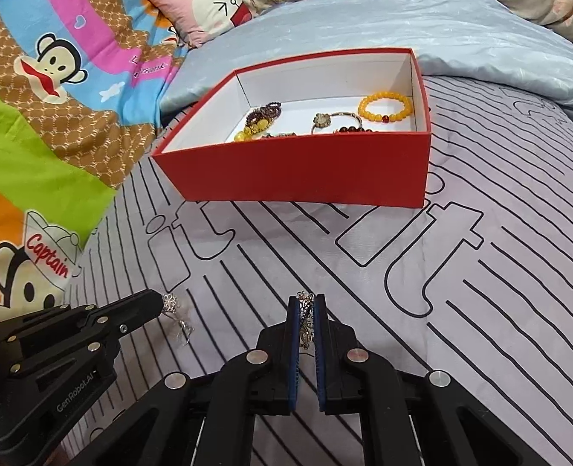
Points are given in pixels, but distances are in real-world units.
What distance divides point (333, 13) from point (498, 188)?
2.240 ft

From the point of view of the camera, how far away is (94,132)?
0.373m

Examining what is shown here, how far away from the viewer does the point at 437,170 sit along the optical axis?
0.616ft

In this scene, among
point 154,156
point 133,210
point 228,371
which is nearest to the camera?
point 228,371

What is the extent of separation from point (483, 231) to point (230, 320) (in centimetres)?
18.9

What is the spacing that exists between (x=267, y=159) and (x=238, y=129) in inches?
6.70

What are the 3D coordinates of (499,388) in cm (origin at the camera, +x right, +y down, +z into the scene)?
(11.7, 8.7, 9.2)

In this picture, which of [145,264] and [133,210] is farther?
[133,210]

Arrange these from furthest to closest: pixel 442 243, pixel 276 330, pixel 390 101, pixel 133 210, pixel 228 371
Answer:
pixel 133 210
pixel 390 101
pixel 442 243
pixel 276 330
pixel 228 371

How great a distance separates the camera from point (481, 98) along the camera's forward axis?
226 millimetres

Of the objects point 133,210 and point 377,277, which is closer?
point 377,277

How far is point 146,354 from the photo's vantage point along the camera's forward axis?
176mm

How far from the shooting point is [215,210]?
23.9cm

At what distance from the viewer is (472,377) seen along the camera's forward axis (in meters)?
0.103

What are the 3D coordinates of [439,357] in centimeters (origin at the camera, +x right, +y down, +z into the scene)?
(8.4, 7.0, 11.7)

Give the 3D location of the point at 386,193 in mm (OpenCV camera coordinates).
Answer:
(68, -28, 172)

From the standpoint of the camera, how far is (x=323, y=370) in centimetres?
7.3

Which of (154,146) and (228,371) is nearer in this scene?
(228,371)

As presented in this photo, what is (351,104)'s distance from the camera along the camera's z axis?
0.910 ft

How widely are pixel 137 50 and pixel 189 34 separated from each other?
0.282m

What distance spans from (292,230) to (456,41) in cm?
41.8

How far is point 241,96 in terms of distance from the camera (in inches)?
12.86

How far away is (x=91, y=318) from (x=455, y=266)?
22.2 cm
